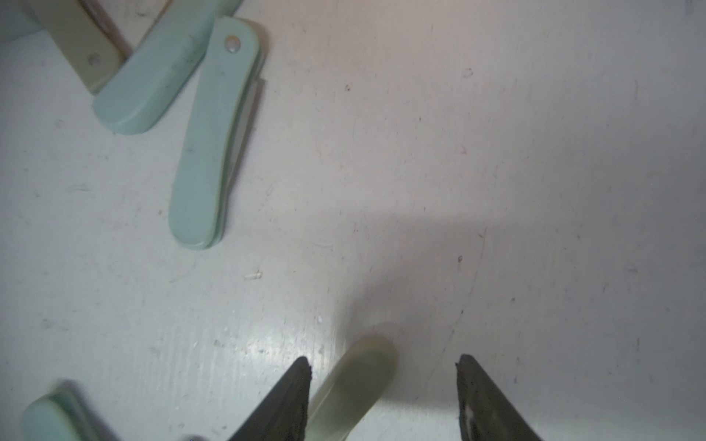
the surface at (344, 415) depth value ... 105 millimeters
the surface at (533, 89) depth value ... 109 millimeters
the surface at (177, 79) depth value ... 112 millimeters
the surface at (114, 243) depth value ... 119 millimeters
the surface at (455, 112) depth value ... 111 millimeters
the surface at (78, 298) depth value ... 120 millimeters
